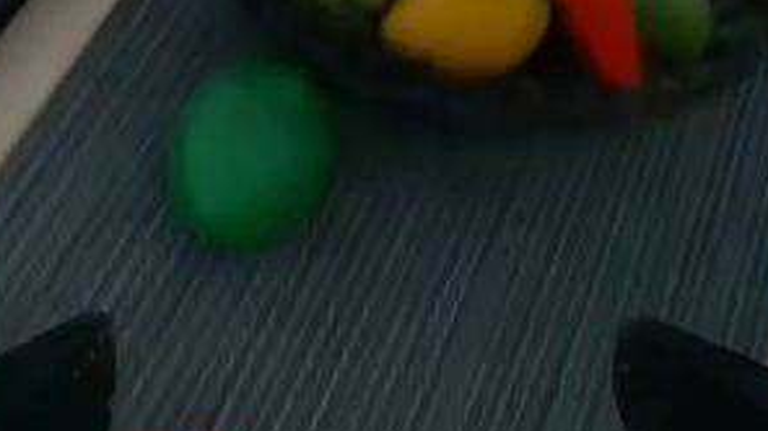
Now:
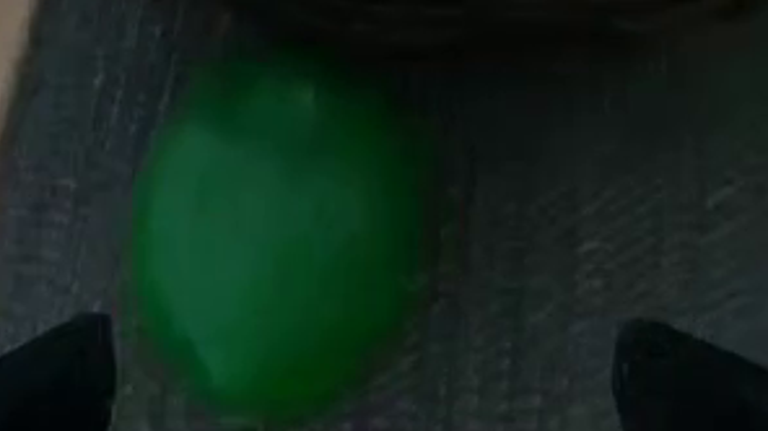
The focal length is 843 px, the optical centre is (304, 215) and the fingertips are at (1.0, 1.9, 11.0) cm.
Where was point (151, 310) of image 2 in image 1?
[178, 163]
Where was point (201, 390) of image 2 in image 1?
[189, 210]
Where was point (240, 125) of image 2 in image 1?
[258, 92]
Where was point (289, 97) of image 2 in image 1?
[285, 87]
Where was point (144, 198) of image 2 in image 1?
[193, 105]
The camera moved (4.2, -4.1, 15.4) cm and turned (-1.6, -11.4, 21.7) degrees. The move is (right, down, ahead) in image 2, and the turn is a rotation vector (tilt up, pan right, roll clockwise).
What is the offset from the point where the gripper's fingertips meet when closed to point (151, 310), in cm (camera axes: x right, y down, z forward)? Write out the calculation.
Match in image 1: (178, 163)
Lens distortion: small
With the camera's turn undone = (178, 163) rotated by (1.6, 11.4, -21.7) degrees = (328, 159)
Shift in x = 328 - 151 = 177 px
Pixels from centre = 328 - 304 = 24 px
Depth = (focal length * move right - pixels from centre * move ahead) / shift = (843 * 4.2 - 24 * 15.4) / 177 = (3540.6 - 369.6) / 177 = 3171 / 177 = 17.9 cm
Right of the camera = (x - centre x) * depth / focal length = (151 - 304) * 17.9 / 843 = -3.2 cm
Down from the camera = (y - centre y) * depth / focal length = (310 - 215) * 17.9 / 843 = 2.0 cm
From the fingertips = (right, down, depth) - fingertips = (-3.2, 2.0, 17.9) - (1.0, 1.9, 11.0) = (-4.2, 0.1, 6.9) cm
Between the fingers? no
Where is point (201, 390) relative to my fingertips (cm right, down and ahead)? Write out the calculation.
Match in image 1: (189, 210)
Lens distortion: small
With the camera's turn undone = (189, 210) rotated by (1.6, 11.4, -21.7) degrees = (355, 198)
Shift in y = 198 - 390 = -192 px
Pixels from centre = 198 - 215 = -17 px
Depth = (focal length * move down - pixels from centre * move ahead) / shift = (843 * (-4.1) - (-17) * 15.4) / (-192) = (-3456.3 - (-261.8)) / (-192) = -3194.5 / (-192) = 16.6 cm
Right of the camera = (x - centre x) * depth / focal length = (201 - 304) * 16.6 / 843 = -2.0 cm
Down from the camera = (y - centre y) * depth / focal length = (390 - 215) * 16.6 / 843 = 3.4 cm
From the fingertips = (right, down, depth) - fingertips = (-2.0, 3.4, 16.6) - (1.0, 1.9, 11.0) = (-3.0, 1.5, 5.6) cm
Between the fingers? no
